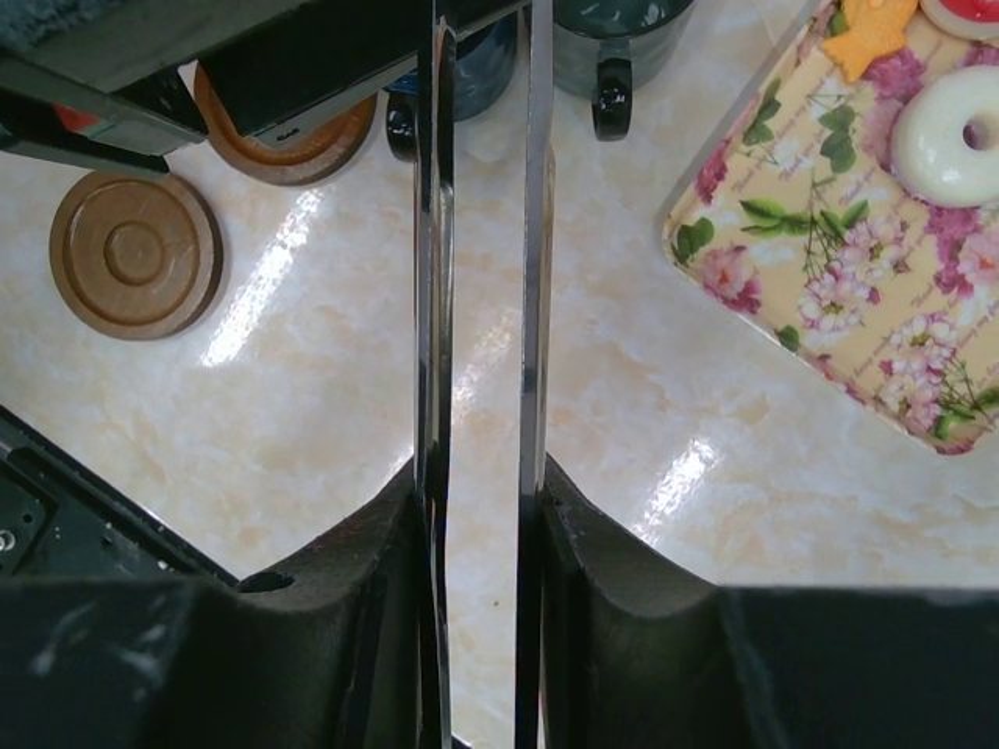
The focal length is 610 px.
If the robot kept only the right half of the image, would the fish-shaped pastry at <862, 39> still be visible?
a) yes
b) no
a

Of the two sideways gaps around the floral tray at <792, 225>, is the gap to the left border the larger one?
a) no
b) yes
b

A person stands in front of the camera, facing it. Which of their hands, left or right, is nearer to the floral tray at <792, 225>?
a) left
b) right
a

If each half of the frame held a separate inventory, which half's inventory, left or right, would be missing the fish-shaped pastry?
a) right
b) left
b

